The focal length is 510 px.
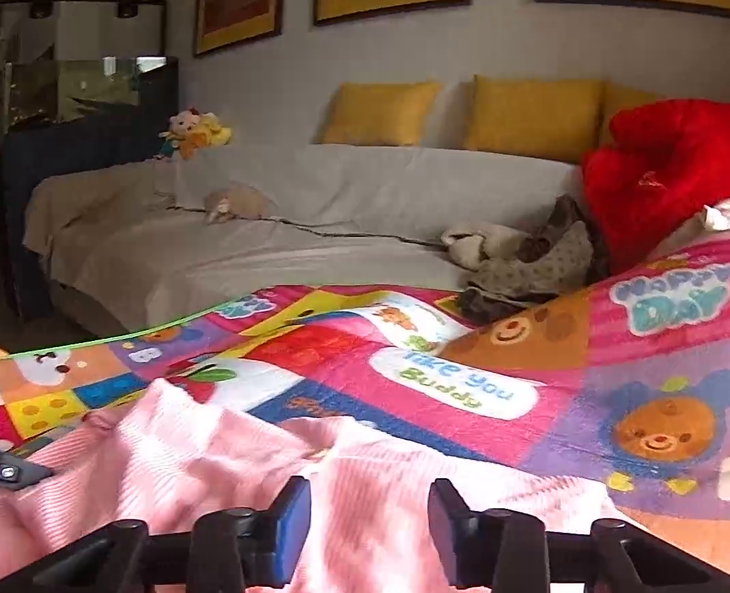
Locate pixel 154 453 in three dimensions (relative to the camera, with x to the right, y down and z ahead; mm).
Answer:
(-108, 77, 237)

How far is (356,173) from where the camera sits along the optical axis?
5.073 feet

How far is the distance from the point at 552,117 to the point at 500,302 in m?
0.726

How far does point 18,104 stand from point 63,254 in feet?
3.444

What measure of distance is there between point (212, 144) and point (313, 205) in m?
0.864

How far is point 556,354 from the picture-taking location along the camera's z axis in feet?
1.612

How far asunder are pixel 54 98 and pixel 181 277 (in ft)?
5.917

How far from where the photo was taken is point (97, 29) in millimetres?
2405

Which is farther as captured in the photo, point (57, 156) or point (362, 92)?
point (57, 156)

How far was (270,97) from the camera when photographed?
2013mm

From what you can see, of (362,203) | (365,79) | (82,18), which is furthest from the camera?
(82,18)

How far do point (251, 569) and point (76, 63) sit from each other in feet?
9.466

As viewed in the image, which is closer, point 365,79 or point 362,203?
point 362,203

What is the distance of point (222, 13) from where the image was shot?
213.7 centimetres

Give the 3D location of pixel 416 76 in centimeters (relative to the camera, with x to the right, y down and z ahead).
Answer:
(16.7, -73.3, 157.3)

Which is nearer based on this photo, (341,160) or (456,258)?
(456,258)

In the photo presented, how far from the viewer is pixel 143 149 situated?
7.390 feet

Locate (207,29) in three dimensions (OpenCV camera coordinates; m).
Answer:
(-0.769, -1.360, 2.218)

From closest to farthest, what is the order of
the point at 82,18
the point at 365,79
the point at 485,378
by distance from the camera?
the point at 485,378 < the point at 365,79 < the point at 82,18

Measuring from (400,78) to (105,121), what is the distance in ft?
4.785

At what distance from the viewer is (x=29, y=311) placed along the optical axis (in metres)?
1.908

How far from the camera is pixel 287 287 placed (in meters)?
0.961

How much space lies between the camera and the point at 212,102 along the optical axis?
7.445 feet
